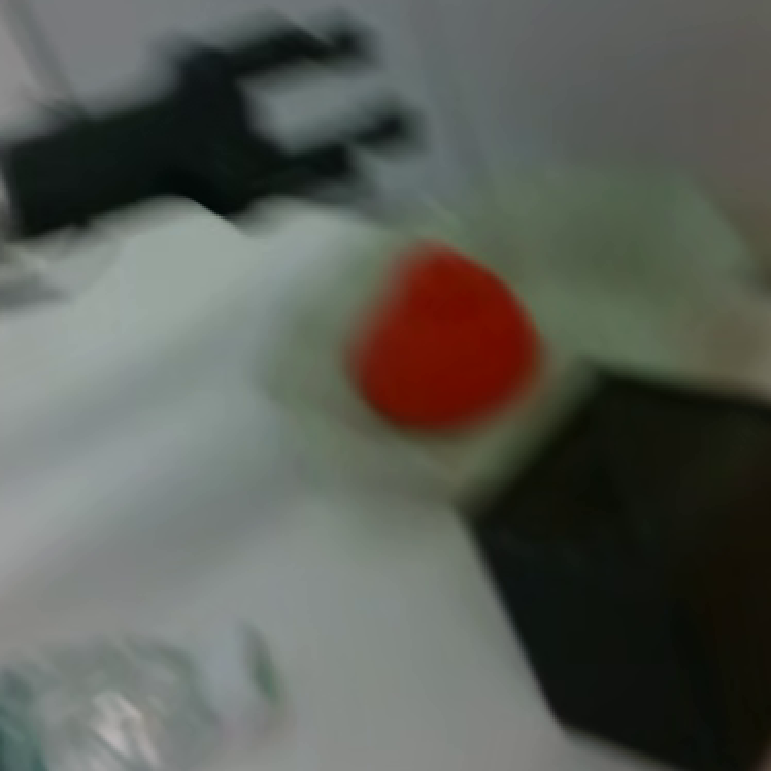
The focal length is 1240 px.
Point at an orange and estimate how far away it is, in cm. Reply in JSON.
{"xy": [442, 334], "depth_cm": 53.5}
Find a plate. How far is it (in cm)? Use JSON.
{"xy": [648, 248], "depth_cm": 59.6}
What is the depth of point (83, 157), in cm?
52.1
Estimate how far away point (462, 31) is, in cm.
62.3
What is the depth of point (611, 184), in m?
0.612
